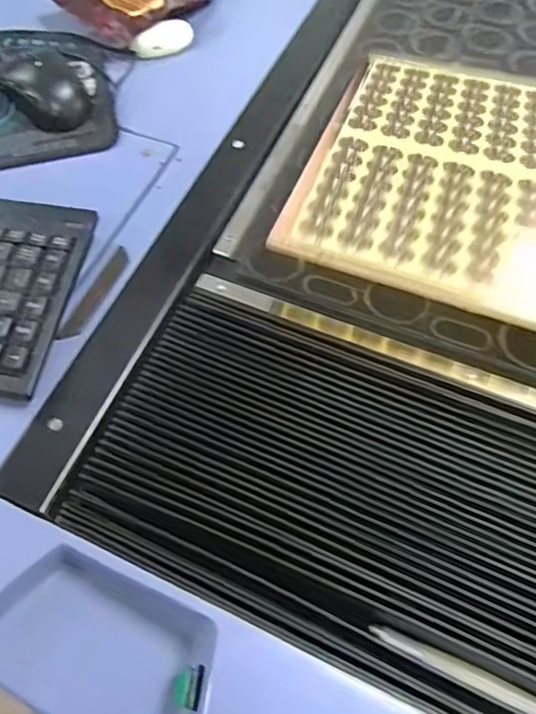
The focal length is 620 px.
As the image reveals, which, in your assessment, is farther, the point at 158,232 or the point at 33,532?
the point at 158,232

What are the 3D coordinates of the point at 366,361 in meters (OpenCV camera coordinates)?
(0.066, 0.002, 0.444)

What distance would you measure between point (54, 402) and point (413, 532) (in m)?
0.24

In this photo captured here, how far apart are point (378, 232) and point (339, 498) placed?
0.569 ft

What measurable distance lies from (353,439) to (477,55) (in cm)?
38.8

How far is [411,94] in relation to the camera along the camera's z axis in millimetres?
524

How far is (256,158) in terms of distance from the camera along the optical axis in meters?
0.50

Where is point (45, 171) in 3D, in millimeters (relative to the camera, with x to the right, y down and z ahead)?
(-183, -153, 482)

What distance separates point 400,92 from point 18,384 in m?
0.39

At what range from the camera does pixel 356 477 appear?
42.5cm

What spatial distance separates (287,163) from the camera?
0.50m

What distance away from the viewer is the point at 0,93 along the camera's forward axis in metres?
0.52

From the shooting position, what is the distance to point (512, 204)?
43.3 cm

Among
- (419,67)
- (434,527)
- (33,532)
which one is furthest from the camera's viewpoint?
(419,67)

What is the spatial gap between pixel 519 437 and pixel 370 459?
0.09m

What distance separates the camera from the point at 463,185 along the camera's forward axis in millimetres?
443

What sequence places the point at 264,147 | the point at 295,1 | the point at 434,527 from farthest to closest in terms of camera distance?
the point at 295,1 > the point at 264,147 > the point at 434,527

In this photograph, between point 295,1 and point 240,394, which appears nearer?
point 240,394

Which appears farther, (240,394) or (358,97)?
(358,97)

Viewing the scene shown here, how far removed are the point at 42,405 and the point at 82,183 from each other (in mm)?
197

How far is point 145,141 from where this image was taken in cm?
50.3

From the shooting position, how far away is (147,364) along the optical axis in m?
0.39

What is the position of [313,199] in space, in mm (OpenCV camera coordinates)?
(29, -105, 410)
